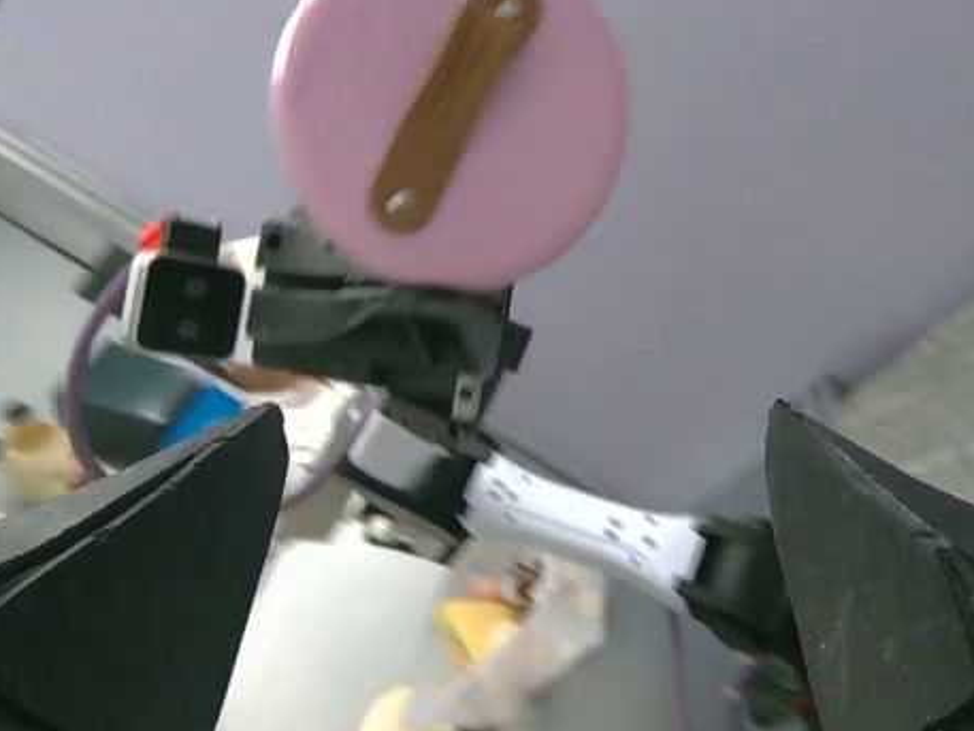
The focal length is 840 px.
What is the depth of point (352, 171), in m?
0.24
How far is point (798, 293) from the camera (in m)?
0.82
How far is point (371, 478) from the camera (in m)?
0.65
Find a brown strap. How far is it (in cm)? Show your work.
Position in the image: (457, 103)
Edges: (423, 85), (479, 116)
Apparent size = √((479 - 423)² + (116 - 85)²) = 64 px
True size ≈ 1.8 cm
Depth = focal length × true size / apparent size = 840 × 1.8 / 64 = 23.6 cm
